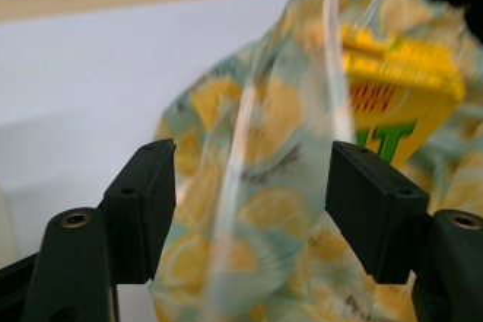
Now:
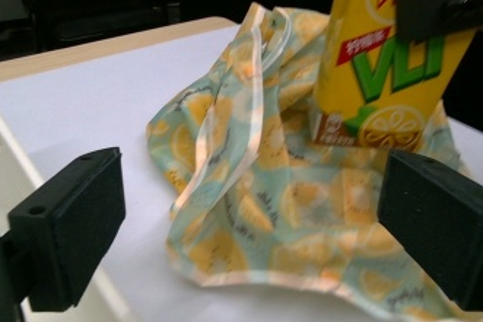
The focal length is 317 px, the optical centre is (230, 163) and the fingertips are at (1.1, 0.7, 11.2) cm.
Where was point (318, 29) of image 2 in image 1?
[408, 23]
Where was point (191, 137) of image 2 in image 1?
[196, 148]
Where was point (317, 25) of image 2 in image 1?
[409, 16]
